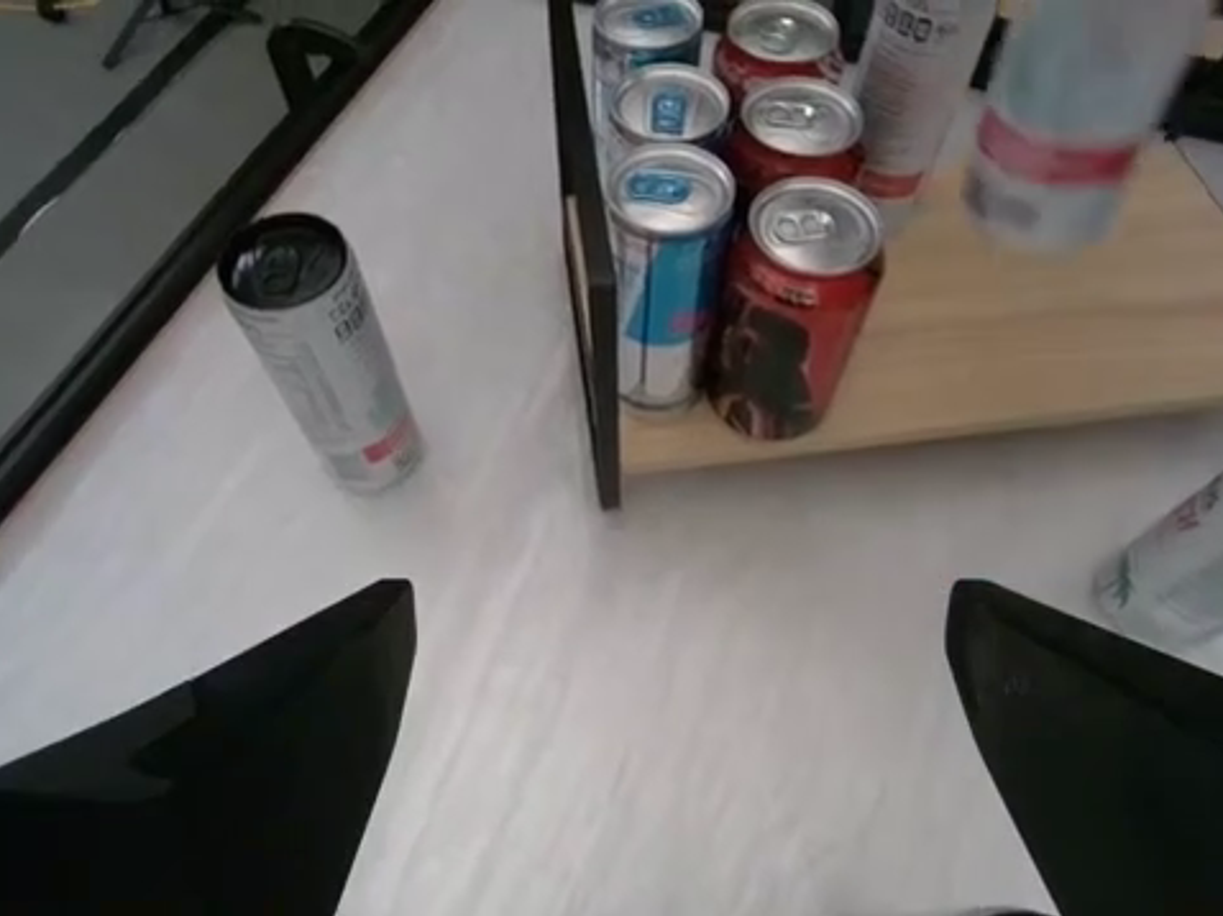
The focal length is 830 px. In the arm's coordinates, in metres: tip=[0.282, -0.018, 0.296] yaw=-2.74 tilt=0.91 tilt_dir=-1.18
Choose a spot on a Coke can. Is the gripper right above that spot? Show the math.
Coke can: at (799, 129)
Going straight down, the gripper lands at: (610, 874)
Error right in the image: about 0.079 m
Error up in the image: about 0.276 m
Image right, in the arm's axes = (cos(yaw), sin(yaw)) = (cos(-2.74), sin(-2.74)) = (-0.920, -0.391)
Image up, in the arm's axes = (-sin(yaw), cos(yaw)) = (0.391, -0.920)
Move = error right * image right + error up * image up = 0.079 * (-0.920, -0.391) + 0.276 * (0.391, -0.920) = (0.035, -0.285) m
Target = tip + move = (0.282, -0.018) + (0.035, -0.285) = (0.317, -0.303) m
Length of the move = sqrt(0.035^2 + (-0.285)^2) = 0.287 m
Lined up (within 0.02 m)? 0.287 >= 0.02, so no
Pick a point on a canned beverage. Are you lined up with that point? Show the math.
Canned beverage: at (287, 269)
Going straight down, the gripper lands at: (610, 874)
Error right in the image: about -0.136 m
Error up in the image: about 0.208 m
Image right, in the arm's axes = (cos(yaw), sin(yaw)) = (cos(-2.74), sin(-2.74)) = (-0.920, -0.391)
Image up, in the arm's axes = (-sin(yaw), cos(yaw)) = (0.391, -0.920)
Move = error right * image right + error up * image up = -0.136 * (-0.920, -0.391) + 0.208 * (0.391, -0.920) = (0.206, -0.138) m
Target = tip + move = (0.282, -0.018) + (0.206, -0.138) = (0.488, -0.156) m
Length of the move = sqrt(0.206^2 + (-0.138)^2) = 0.248 m
Lined up (within 0.02 m)? 0.248 >= 0.02, so no
